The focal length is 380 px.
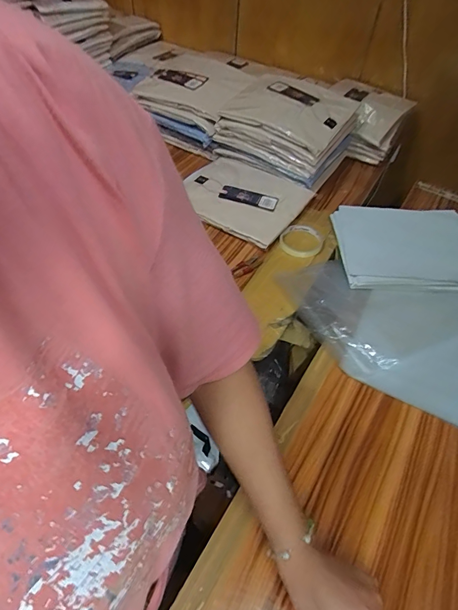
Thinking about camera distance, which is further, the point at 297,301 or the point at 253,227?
the point at 253,227

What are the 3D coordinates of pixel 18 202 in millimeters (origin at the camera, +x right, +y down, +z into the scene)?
(-78, -38, 142)

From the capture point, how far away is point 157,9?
51.23 inches

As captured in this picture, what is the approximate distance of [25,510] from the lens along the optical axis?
0.502ft

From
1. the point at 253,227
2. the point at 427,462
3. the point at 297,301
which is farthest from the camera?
the point at 253,227

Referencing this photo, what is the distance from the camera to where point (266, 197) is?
80.7cm

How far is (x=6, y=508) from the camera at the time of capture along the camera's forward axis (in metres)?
0.15

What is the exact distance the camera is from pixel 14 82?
140mm

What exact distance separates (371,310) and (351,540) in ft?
1.11

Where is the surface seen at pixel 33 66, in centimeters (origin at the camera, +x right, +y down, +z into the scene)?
(-7.2, -8.8, 14.0)

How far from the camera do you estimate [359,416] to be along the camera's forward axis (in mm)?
526

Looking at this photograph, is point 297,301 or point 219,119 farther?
point 219,119

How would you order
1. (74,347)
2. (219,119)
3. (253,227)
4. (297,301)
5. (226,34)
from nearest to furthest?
(74,347) < (297,301) < (253,227) < (219,119) < (226,34)

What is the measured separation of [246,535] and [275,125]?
734 millimetres

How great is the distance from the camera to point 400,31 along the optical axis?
97.8cm

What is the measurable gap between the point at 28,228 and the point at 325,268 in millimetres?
610

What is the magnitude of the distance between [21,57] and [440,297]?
27.31 inches

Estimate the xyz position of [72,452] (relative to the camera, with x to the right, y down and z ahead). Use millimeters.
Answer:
(-63, 60, 155)

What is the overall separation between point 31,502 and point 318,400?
442 millimetres

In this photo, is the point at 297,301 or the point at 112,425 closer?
the point at 112,425

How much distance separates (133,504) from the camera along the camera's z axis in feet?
0.59

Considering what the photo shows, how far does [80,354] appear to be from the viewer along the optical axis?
16.5cm

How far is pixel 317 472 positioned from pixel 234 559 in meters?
0.14
